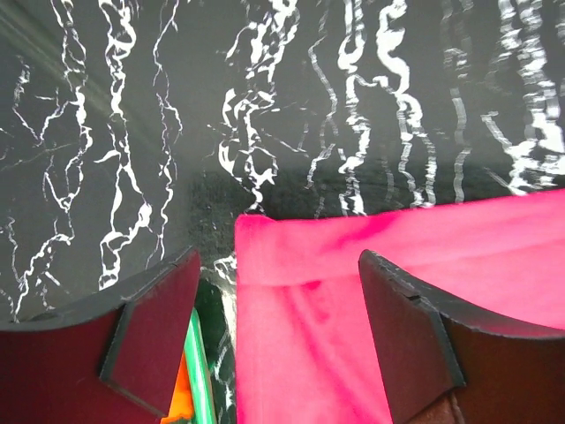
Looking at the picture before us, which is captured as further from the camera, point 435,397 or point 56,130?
point 56,130

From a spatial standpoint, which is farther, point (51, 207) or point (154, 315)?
point (51, 207)

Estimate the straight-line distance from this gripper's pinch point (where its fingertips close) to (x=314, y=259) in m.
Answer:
0.148

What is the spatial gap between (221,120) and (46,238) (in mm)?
189

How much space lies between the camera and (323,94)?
1.061 ft

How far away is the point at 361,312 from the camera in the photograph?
292mm

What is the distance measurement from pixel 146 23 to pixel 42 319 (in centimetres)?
33.4

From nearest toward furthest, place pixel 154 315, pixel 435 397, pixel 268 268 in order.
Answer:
pixel 435 397
pixel 154 315
pixel 268 268

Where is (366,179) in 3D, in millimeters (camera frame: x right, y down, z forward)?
(76, -33, 317)

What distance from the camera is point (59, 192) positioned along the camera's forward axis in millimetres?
308

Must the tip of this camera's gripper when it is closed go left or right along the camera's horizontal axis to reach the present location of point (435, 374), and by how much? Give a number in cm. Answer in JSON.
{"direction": "right", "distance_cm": 3.7}

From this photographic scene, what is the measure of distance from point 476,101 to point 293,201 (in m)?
0.201

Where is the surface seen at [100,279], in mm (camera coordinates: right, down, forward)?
(-163, 57, 302)

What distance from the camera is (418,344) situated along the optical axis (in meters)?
0.088

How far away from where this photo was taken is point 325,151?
1.045ft

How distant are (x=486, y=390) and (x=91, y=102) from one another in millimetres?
361

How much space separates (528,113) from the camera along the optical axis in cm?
32.7

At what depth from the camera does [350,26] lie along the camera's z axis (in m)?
0.330

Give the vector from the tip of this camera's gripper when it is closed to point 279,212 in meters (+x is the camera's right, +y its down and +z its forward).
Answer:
(-0.002, -0.022, 0.163)

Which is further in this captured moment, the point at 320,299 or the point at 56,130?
the point at 56,130

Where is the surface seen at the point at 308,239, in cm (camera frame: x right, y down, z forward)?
(2.1, 2.1, 29.5)

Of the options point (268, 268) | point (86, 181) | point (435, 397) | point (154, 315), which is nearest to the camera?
point (435, 397)

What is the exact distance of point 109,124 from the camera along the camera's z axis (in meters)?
0.315

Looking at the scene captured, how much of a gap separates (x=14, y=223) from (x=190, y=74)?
20.8 cm

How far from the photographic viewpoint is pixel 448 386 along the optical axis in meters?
0.072

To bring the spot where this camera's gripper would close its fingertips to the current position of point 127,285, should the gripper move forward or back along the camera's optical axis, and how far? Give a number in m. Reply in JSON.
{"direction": "back", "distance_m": 0.050}
